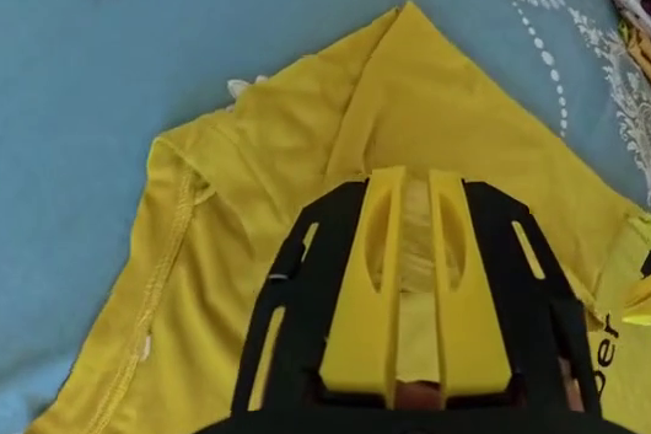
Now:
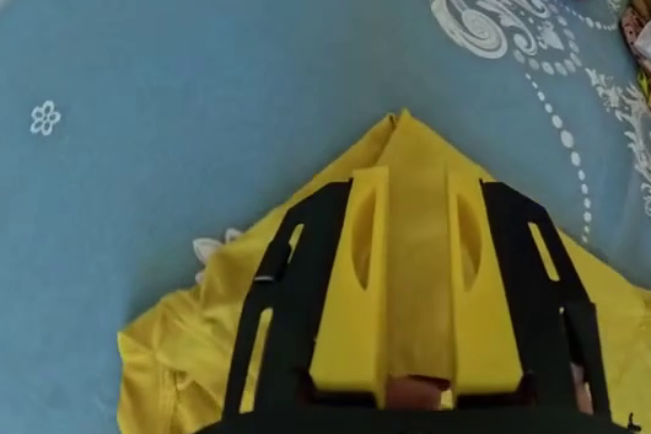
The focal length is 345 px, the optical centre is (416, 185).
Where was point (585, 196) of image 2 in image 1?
[562, 107]
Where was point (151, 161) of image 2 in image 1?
[197, 21]
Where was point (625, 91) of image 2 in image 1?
[606, 35]
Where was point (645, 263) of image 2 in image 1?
[618, 174]
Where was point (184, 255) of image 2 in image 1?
[219, 90]
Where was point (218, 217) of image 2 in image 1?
[250, 65]
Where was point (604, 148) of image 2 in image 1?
[583, 74]
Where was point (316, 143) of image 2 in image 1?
[334, 21]
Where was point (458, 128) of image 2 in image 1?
[452, 30]
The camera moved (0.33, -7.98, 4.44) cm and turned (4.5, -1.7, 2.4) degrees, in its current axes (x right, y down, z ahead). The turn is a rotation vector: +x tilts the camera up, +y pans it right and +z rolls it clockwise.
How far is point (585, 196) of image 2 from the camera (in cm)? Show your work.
Same point in image 1: (562, 107)
Lens distortion: too large to triangulate
Depth ≈ 32.9 cm
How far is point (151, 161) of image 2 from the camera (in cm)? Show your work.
Same point in image 1: (197, 21)
Lens distortion: too large to triangulate
Depth ≈ 17.1 cm
